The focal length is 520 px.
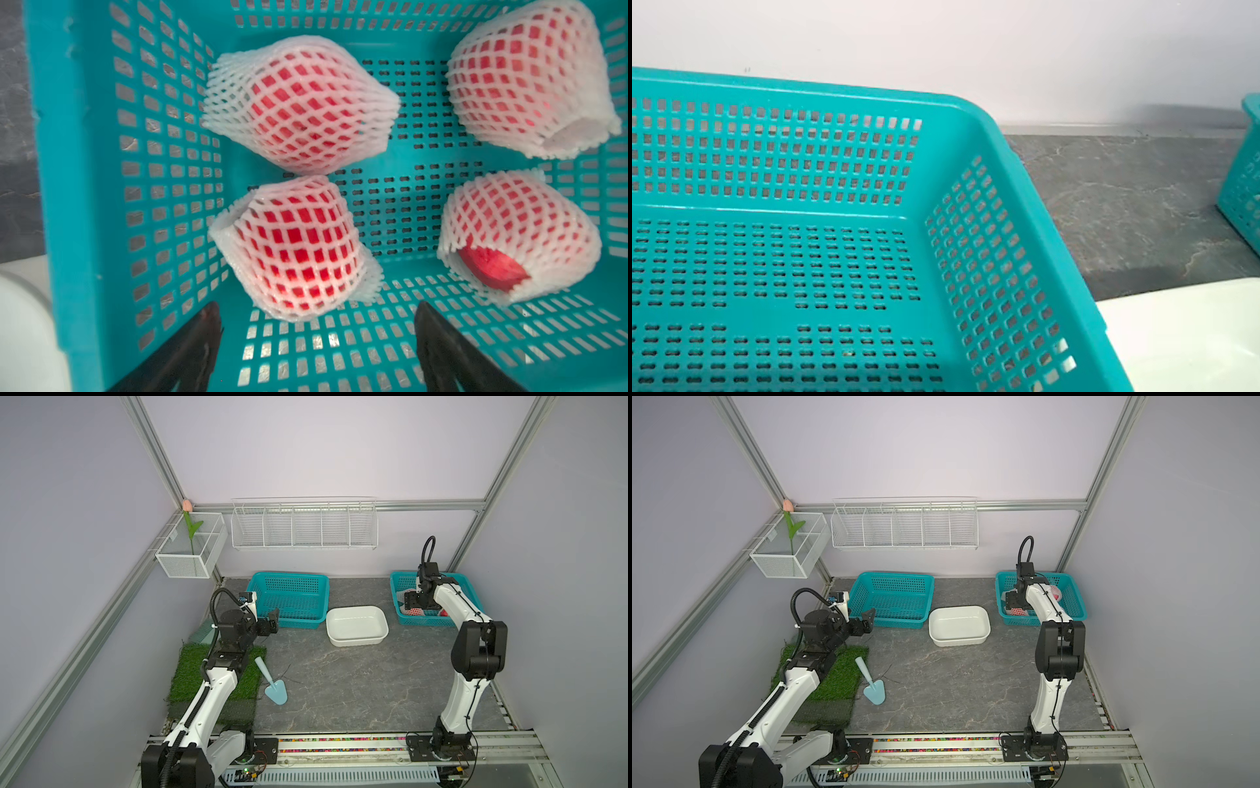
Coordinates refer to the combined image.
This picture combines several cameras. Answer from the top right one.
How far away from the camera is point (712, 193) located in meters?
0.40

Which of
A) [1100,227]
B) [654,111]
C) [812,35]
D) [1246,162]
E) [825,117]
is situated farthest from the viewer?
[1246,162]

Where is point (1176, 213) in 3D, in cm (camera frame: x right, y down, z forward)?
(22.2, 1.7, 63.5)

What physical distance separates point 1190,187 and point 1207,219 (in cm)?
4.4

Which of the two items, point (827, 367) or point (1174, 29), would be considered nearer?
point (827, 367)

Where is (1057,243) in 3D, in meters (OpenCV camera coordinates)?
(0.064, 0.028, 0.365)

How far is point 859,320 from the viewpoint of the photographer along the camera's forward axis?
39.1cm

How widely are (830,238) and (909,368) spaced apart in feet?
0.39

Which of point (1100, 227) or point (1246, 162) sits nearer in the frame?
point (1100, 227)

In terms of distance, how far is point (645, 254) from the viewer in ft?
1.16

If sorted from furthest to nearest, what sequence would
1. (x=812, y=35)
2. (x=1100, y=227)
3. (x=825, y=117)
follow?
(x=1100, y=227) → (x=812, y=35) → (x=825, y=117)

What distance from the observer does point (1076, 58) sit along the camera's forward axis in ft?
2.15

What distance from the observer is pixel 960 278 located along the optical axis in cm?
41.9

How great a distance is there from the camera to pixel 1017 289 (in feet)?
1.21

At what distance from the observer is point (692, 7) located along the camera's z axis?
0.43 meters

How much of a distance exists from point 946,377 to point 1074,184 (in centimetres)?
28.7

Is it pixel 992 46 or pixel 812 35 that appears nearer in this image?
pixel 812 35

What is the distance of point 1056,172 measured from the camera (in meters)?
0.61

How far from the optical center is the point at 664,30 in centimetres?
42.7

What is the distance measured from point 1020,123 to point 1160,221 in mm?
175

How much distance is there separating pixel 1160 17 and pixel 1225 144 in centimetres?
19.4

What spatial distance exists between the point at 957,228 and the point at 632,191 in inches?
10.25

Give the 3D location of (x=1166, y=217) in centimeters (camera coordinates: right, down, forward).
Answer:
(20.9, 2.0, 62.4)
